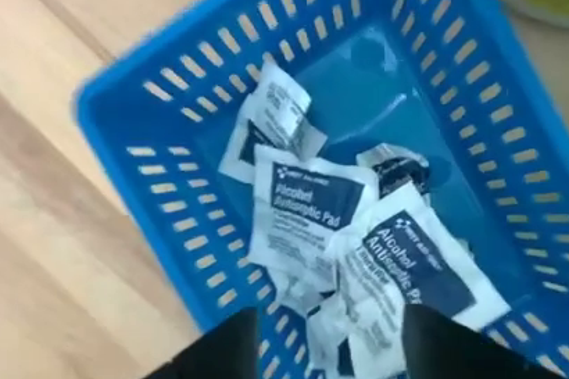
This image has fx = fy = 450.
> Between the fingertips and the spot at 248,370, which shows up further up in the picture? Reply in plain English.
In the picture, the fingertips appear further up.
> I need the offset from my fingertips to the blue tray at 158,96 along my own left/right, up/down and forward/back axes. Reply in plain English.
5.1 cm to the left, 5.0 cm up and 5.4 cm forward, gripper frame.
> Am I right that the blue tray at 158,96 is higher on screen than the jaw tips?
Yes.
